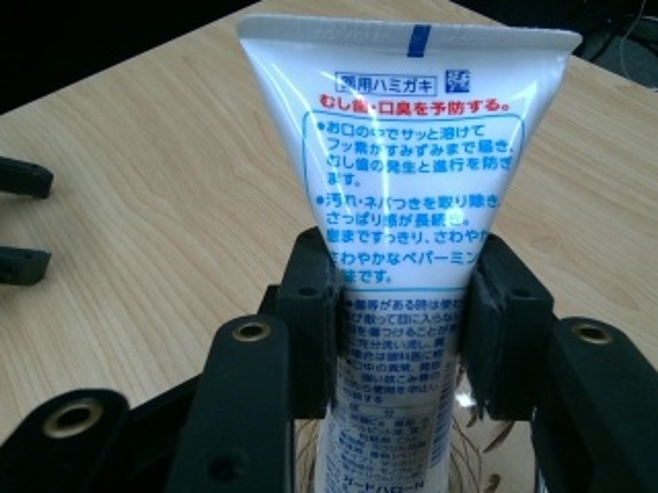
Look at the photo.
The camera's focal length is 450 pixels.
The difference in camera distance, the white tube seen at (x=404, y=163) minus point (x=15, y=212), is -23.6 cm.
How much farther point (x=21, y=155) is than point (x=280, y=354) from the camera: 28.5 cm.
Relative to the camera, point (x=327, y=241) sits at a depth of 8.6 cm.
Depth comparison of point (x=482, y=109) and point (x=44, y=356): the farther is point (x=44, y=356).
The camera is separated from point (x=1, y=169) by 29.5 cm.
